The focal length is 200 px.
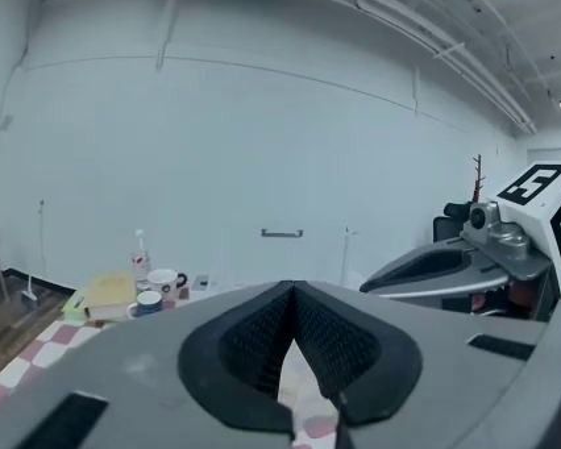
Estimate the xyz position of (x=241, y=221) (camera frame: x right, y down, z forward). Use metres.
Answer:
(-0.303, -0.017, 1.555)

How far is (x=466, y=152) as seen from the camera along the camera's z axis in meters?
2.035

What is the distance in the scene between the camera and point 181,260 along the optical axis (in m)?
1.521

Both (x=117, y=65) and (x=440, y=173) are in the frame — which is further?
(x=440, y=173)

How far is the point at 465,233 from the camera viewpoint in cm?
14.9

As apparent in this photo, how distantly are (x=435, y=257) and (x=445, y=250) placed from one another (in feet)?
0.037

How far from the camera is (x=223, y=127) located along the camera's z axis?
135.8 cm

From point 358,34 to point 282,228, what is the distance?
216.8 cm

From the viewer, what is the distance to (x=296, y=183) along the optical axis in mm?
1587

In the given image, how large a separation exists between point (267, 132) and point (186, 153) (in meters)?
0.650

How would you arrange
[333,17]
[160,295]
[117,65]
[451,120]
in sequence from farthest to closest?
1. [451,120]
2. [333,17]
3. [117,65]
4. [160,295]

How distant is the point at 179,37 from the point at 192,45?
151 millimetres

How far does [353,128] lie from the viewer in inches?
62.64

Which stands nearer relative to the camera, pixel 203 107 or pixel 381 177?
pixel 203 107

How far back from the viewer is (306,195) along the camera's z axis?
5.339 feet

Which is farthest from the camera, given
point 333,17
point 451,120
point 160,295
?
point 451,120

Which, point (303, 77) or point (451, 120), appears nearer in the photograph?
point (303, 77)

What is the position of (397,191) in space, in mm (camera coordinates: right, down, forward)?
(1197, -304, 1841)

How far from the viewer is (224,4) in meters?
1.066

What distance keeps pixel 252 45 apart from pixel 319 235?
1.620 meters

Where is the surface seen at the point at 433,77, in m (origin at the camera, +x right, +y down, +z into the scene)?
(1.970, -1.782, 1.674)

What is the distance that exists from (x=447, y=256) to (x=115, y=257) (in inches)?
77.51

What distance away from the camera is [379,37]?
142.8cm
